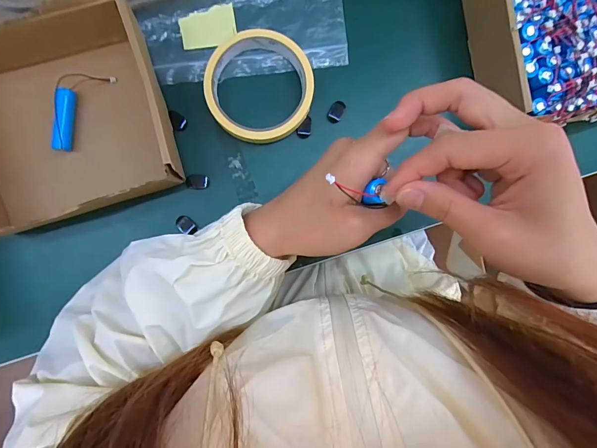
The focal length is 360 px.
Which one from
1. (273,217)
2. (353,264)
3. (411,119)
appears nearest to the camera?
(411,119)

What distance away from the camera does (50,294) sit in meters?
0.332

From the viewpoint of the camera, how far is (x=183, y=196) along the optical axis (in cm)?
32.0

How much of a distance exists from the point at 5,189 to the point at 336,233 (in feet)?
0.947

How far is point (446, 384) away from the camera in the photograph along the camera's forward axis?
0.585ft

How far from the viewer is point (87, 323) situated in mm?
267

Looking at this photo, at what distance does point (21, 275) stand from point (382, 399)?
32.3 centimetres

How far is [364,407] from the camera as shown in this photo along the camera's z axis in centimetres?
17.4

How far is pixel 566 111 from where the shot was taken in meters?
0.299

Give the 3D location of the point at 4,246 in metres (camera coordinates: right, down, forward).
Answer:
(-0.251, 0.019, 0.301)

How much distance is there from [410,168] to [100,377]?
0.825 feet

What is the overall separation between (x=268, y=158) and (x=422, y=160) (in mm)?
172

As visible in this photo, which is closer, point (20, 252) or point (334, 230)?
point (334, 230)

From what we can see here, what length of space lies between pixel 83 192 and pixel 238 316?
187 millimetres

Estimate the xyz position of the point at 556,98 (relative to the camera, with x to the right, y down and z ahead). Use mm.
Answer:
(208, -101, 298)

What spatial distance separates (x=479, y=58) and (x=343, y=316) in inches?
10.74

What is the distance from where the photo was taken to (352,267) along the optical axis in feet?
1.450

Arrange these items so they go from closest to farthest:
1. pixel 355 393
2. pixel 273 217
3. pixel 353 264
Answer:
pixel 355 393 → pixel 273 217 → pixel 353 264

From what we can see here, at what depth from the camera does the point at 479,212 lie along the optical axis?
7.22 inches

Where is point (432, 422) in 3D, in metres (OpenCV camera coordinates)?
(0.059, 0.087, 0.161)

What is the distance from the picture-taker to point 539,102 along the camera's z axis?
0.980 feet

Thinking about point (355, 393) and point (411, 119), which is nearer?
point (355, 393)

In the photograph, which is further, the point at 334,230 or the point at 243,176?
the point at 243,176
